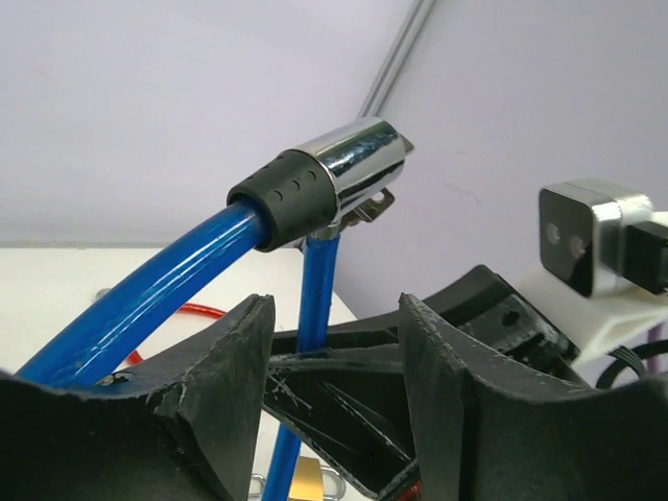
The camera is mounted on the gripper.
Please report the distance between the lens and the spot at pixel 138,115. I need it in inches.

About 21.5 inches.

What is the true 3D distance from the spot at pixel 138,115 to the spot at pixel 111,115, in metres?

About 0.033 metres.

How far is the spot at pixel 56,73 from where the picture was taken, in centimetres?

About 46.7 centimetres.

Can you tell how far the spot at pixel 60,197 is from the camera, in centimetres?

About 55.3 centimetres.

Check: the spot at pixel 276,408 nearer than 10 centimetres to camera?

No.

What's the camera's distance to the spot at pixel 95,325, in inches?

About 3.1 inches.

